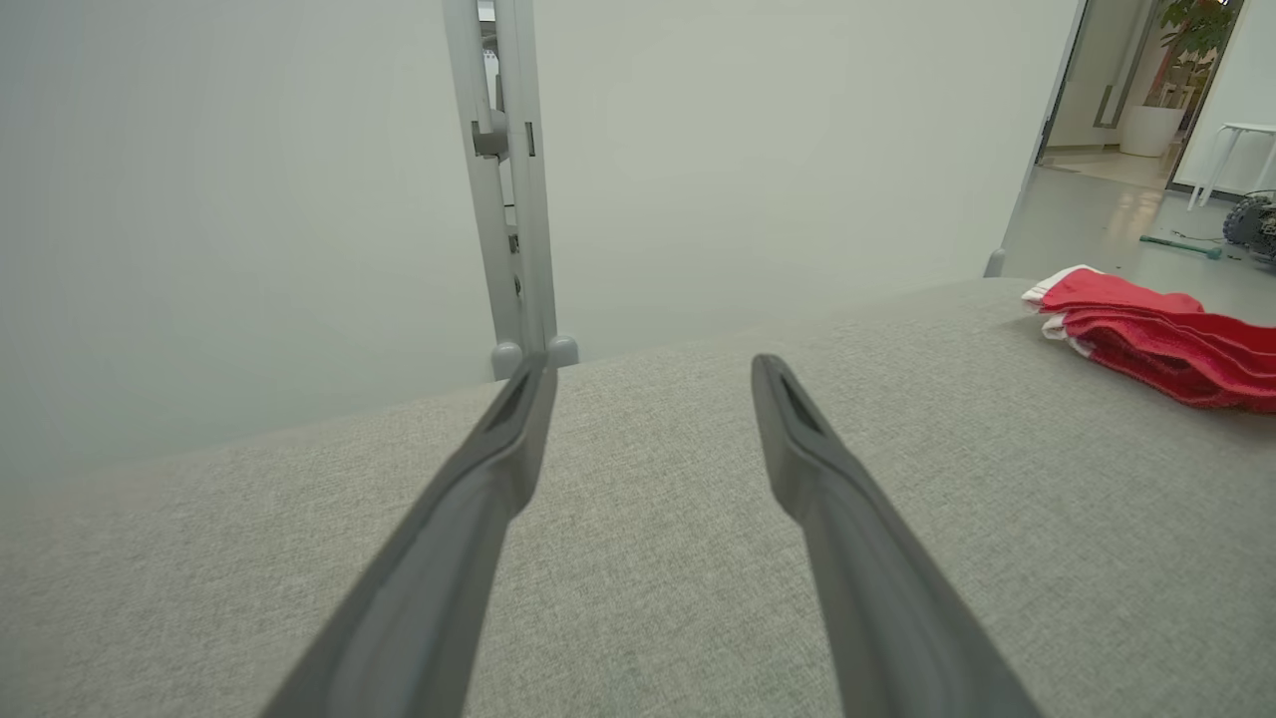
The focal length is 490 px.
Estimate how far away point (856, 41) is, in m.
0.622
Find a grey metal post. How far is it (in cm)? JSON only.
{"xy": [508, 198], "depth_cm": 55.3}
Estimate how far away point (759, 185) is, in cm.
65.6
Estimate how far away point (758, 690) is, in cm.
14.9
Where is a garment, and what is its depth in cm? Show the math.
Pixel: (1167, 345)
Endpoints: (1143, 382), (1175, 293)
Apparent span = sqrt((1175 - 1143)**2 + (382 - 293)**2) = 95 px
True span ~ 6.1 cm
Depth = focal length * true span / apparent span = 490 * 6.1 / 95 = 31.5 cm
